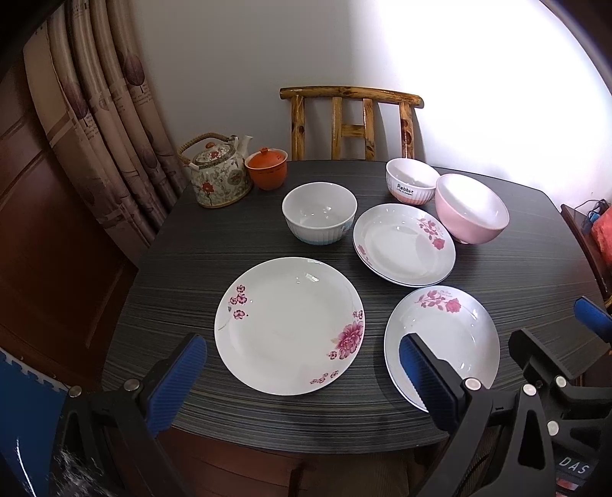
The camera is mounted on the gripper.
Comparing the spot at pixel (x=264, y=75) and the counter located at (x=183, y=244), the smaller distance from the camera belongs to the counter located at (x=183, y=244).
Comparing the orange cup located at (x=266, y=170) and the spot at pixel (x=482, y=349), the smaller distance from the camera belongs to the spot at pixel (x=482, y=349).
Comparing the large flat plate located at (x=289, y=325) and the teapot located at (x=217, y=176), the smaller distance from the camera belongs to the large flat plate.
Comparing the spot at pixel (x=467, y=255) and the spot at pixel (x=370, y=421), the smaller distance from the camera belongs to the spot at pixel (x=370, y=421).
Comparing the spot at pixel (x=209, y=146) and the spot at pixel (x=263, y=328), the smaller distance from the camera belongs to the spot at pixel (x=263, y=328).
